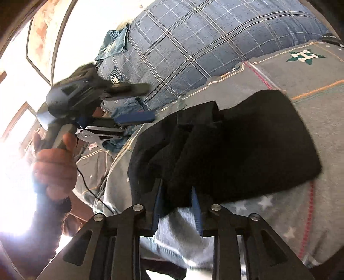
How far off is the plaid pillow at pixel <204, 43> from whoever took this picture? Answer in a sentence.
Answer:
The camera's distance to the plaid pillow at pixel <204, 43> comes out to 34.2 cm.
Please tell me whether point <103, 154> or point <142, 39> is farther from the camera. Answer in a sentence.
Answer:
Comparing point <103, 154> with point <142, 39>, the object at greater depth is point <103, 154>.
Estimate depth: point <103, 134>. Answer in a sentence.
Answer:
The camera is separated from point <103, 134> by 19.6 cm.
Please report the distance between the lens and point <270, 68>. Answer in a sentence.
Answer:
Point <270, 68> has a depth from the camera of 18.5 cm.
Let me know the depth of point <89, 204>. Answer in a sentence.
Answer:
In camera coordinates, point <89, 204> has a depth of 48.1 cm.
